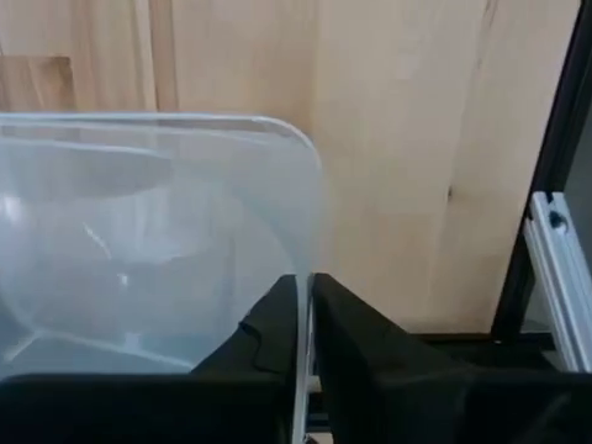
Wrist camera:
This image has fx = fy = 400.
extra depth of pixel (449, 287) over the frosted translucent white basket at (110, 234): 5.2 centimeters
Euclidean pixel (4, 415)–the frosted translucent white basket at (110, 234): 21.6 centimeters
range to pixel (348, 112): 23.1 centimeters
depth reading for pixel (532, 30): 22.5 centimeters
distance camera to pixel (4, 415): 3.2 centimeters
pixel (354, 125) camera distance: 23.4 centimeters
